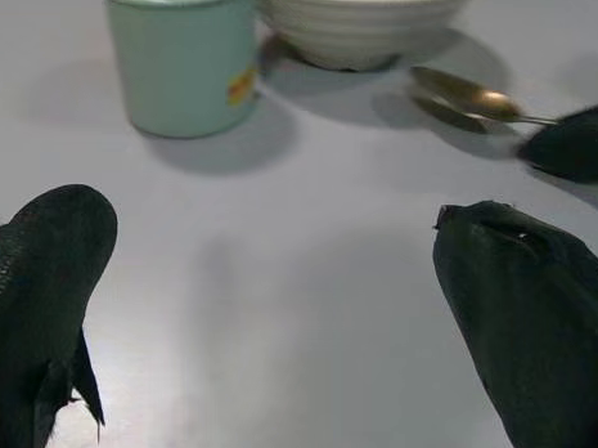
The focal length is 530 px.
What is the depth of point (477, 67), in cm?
35.3
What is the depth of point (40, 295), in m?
0.070
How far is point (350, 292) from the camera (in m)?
0.219
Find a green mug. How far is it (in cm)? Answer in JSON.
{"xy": [183, 37], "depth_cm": 26.5}
